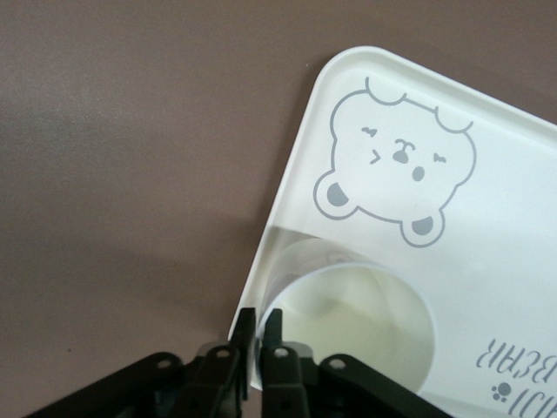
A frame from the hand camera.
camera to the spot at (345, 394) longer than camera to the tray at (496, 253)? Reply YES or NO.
NO

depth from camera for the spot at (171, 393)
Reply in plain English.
Looking through the camera, the spot at (171, 393) is about 10.7 cm away.

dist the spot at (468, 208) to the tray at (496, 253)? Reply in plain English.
In the real scene, the spot at (468, 208) and the tray at (496, 253) are separated by 4.0 cm, point to point.

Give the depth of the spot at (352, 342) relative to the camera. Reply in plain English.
The spot at (352, 342) has a depth from the camera of 20.1 cm.

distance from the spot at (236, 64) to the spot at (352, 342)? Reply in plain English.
The spot at (236, 64) and the spot at (352, 342) sit about 18.0 cm from each other.

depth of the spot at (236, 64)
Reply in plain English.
The spot at (236, 64) lies at roughly 20.0 cm from the camera.

